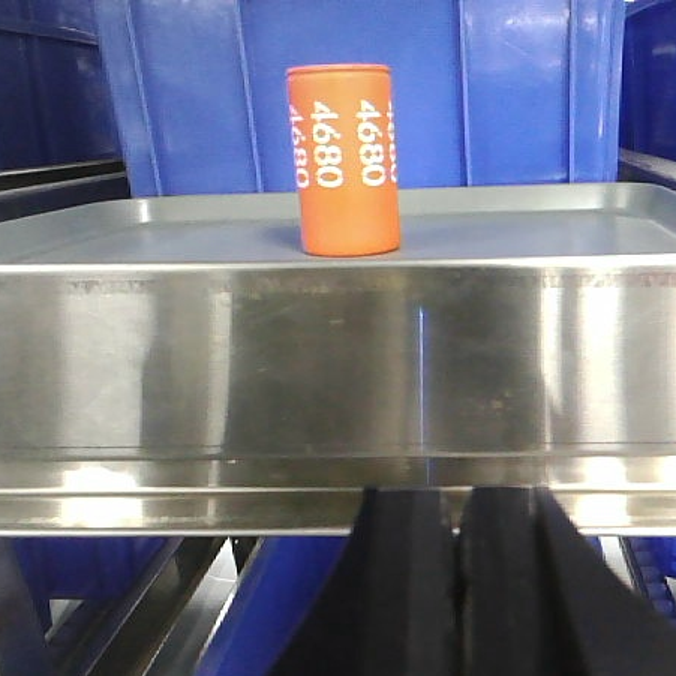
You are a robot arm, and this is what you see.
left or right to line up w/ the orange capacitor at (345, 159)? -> left
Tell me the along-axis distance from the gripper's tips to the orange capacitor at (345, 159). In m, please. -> around 0.229 meters
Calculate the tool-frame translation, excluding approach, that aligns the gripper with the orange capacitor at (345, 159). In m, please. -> 0.043 meters to the left and 0.025 meters up
